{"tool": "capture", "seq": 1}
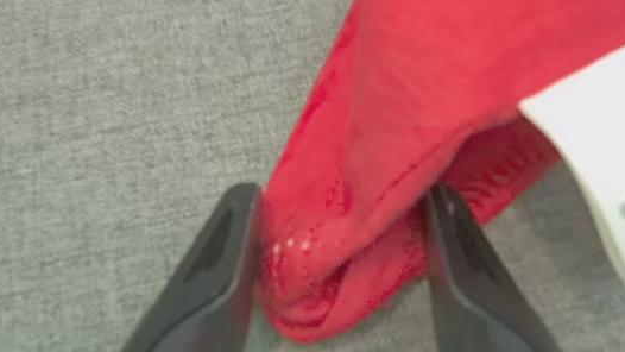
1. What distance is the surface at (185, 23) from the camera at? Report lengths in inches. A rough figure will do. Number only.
5
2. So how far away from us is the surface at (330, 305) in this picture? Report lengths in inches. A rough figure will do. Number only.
4
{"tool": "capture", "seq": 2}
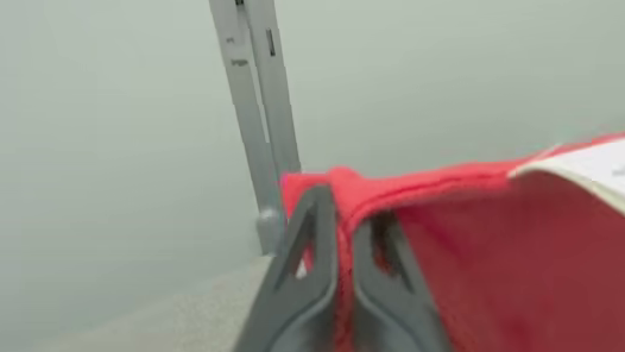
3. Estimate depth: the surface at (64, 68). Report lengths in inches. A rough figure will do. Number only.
26
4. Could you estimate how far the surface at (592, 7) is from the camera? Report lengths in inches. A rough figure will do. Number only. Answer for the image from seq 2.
37
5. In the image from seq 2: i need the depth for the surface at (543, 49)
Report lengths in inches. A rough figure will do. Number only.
37
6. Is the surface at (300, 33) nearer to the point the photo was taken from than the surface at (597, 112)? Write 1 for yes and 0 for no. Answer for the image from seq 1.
0
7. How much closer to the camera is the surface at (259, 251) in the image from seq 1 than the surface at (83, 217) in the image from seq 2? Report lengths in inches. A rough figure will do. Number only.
26
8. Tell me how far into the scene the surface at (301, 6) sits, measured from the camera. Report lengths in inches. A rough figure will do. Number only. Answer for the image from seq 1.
5
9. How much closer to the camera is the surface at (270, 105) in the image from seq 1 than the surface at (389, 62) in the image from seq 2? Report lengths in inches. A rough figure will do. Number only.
28
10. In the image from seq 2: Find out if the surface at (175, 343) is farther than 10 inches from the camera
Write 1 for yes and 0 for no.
1
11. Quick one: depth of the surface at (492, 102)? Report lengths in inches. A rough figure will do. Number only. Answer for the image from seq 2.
37
